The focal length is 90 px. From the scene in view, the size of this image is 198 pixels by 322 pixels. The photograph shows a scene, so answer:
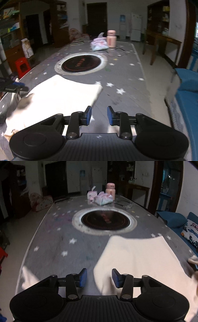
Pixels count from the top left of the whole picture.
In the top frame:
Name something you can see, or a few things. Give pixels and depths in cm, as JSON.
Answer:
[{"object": "red stool", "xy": [23, 67], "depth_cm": 146.2}, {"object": "garment", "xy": [62, 96], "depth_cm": 29.8}]

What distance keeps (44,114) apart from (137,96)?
1.023ft

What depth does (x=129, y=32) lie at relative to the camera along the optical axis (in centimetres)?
376.0

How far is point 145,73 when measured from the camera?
5.388ft

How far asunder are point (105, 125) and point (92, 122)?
0.036m

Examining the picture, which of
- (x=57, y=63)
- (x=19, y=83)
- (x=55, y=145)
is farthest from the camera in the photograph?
(x=57, y=63)

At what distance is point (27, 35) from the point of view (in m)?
2.854

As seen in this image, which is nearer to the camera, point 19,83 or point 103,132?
point 103,132

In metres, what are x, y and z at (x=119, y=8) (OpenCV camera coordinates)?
(1.018, -3.743, 3.183)

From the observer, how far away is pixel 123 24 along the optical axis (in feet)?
11.996

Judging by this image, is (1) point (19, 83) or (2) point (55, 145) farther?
(1) point (19, 83)

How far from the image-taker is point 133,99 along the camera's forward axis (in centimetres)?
28.6

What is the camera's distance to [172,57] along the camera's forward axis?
1.790m

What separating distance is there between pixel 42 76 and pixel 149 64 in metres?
2.213

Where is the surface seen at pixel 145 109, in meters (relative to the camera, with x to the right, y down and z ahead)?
(0.144, 0.072, 0.251)

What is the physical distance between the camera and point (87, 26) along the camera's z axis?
152.20 inches

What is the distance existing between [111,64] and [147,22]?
4.700 metres

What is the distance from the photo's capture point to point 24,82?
390 mm
